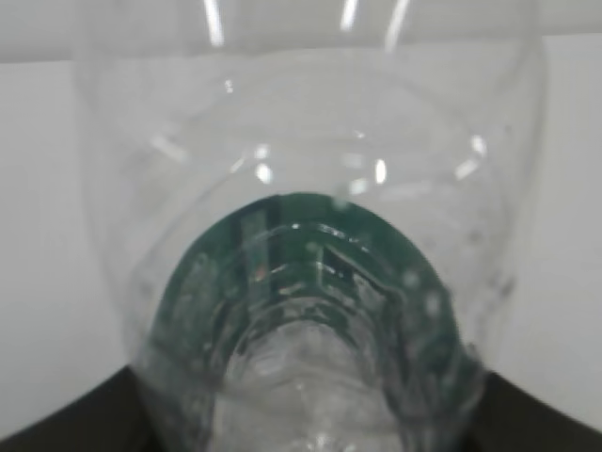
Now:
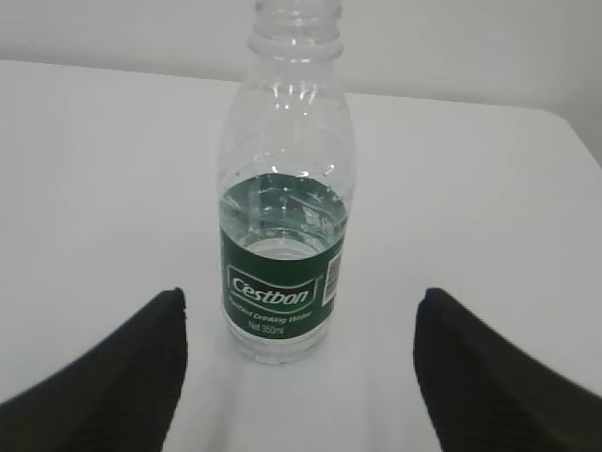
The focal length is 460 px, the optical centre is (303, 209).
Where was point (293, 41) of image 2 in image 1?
out of view
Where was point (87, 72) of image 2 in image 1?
[58, 63]
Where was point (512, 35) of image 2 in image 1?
out of view
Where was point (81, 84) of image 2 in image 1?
[51, 78]
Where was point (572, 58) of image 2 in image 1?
out of view
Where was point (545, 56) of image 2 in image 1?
out of view
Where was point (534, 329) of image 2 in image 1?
out of view
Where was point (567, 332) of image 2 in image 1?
out of view
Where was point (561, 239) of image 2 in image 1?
out of view
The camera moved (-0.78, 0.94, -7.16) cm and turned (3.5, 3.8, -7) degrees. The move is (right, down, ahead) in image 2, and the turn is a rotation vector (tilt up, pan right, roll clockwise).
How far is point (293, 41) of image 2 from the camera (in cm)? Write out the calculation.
Same point in image 1: out of view, so can't triangulate
Estimated depth ≈ 15.3 cm
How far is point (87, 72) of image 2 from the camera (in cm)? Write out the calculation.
Same point in image 1: (58, 63)
Lens distortion: small
Without the rotation = (58, 63) rotated by (-3.5, -3.8, 7) degrees = (41, 58)
Disparity in x = 41 − 87 = -46 px
Pixels from centre = 41 − 303 = -262 px
Depth = (focal length × move right − pixels from centre × move ahead) ÷ disparity = (460 × (-0.78) − (-262) × (-7.16)) ÷ (-46) = (-358.8 − 1875.92) ÷ (-46) = -2234.72 ÷ (-46) = 48.6 cm
